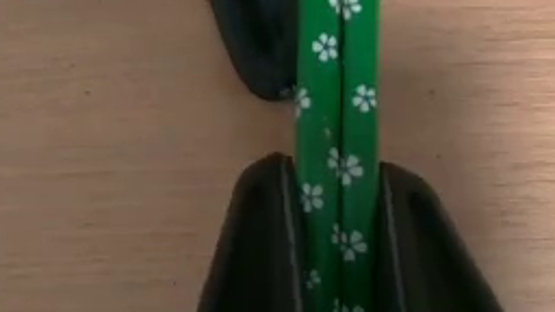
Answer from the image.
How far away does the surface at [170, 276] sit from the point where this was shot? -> 5.7 inches
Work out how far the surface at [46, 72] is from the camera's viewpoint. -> 5.7 inches
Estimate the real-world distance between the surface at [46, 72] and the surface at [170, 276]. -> 1.9 inches
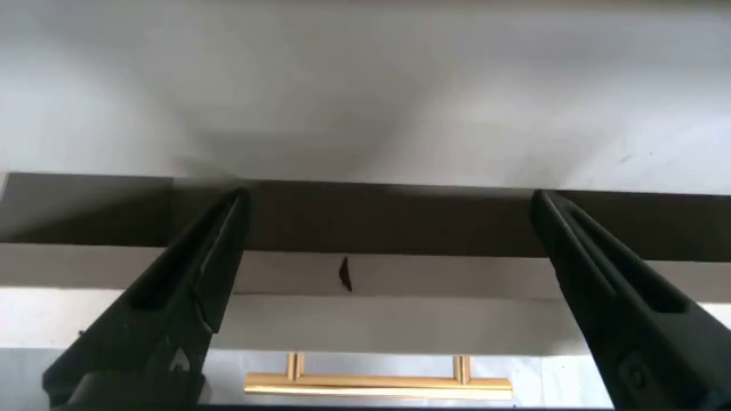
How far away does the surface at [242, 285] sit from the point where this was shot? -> 4.4 inches
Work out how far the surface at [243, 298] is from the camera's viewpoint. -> 4.3 inches
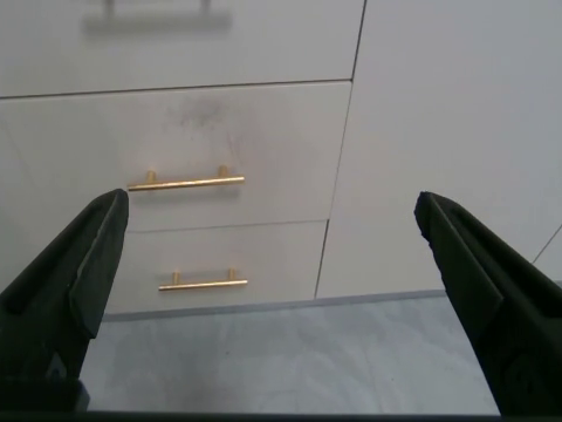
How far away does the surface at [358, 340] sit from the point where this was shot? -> 29.6 inches
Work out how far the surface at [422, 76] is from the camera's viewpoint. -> 19.4 inches
